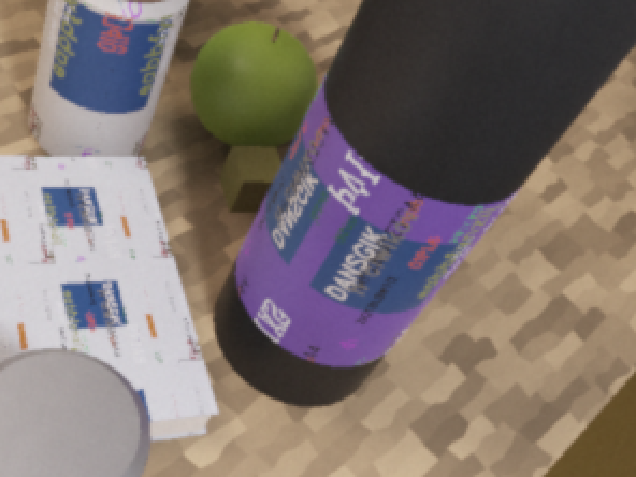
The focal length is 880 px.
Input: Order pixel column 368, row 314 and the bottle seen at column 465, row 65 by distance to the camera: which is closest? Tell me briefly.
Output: Should be the bottle seen at column 465, row 65.
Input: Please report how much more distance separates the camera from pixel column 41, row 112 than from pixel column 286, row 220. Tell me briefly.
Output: Roughly 0.088 meters farther from the camera.
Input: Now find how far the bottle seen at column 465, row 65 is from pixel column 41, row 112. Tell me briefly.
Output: Around 0.257 meters.
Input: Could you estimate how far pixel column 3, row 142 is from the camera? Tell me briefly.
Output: It's about 0.467 meters away.
